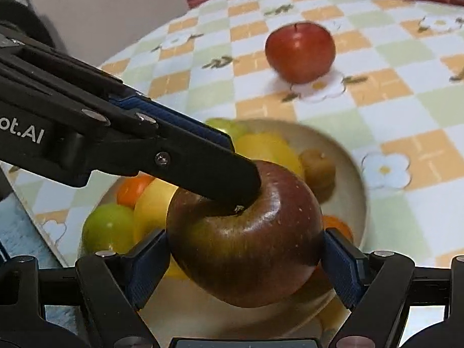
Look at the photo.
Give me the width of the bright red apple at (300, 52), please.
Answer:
6.8 centimeters.
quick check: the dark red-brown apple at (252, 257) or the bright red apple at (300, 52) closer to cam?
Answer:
The dark red-brown apple.
